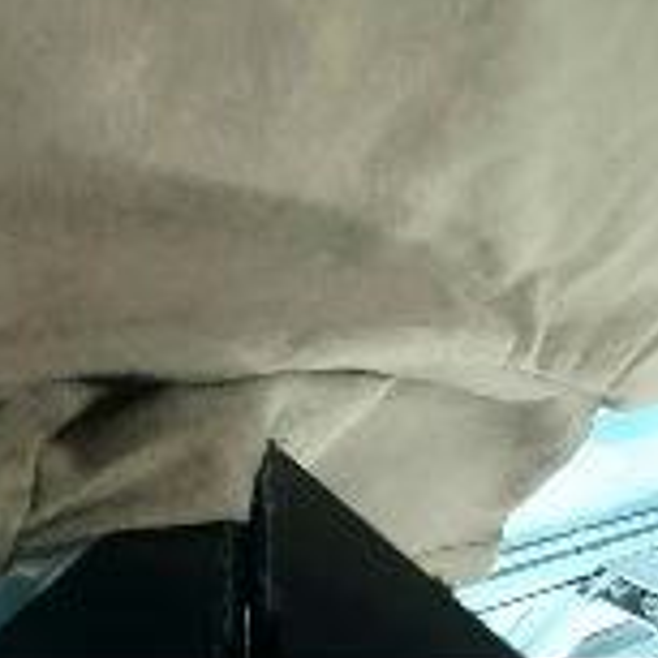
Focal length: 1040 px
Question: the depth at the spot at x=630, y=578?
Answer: approx. 39.0 centimetres

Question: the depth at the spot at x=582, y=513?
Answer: approx. 37.8 centimetres

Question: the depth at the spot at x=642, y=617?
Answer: approx. 39.2 centimetres

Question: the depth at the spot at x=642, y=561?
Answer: approx. 39.8 centimetres

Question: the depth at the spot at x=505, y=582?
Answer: approx. 36.3 centimetres

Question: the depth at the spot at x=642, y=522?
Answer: approx. 40.2 centimetres

